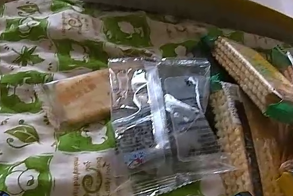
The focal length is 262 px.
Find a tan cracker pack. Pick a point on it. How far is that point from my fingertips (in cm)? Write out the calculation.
Where the fingertips would meet: pixel (121, 183), depth ~ 13.1 cm
Tan cracker pack: pixel (79, 97), depth ~ 18.5 cm
Forward = object depth - fingertip depth = 18.5 - 13.1 = 5.4 cm
Right of the fingertips ~ -3.0 cm
Down from the fingertips ~ -4.7 cm
Total distance = sqrt(forward**2 + right**2 + down**2) = sqrt(5.4**2 + (-3.0)**2 + (-4.7)**2) = 7.8 cm
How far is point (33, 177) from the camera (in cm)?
14.4
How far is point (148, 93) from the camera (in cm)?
17.6
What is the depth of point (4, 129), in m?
0.17
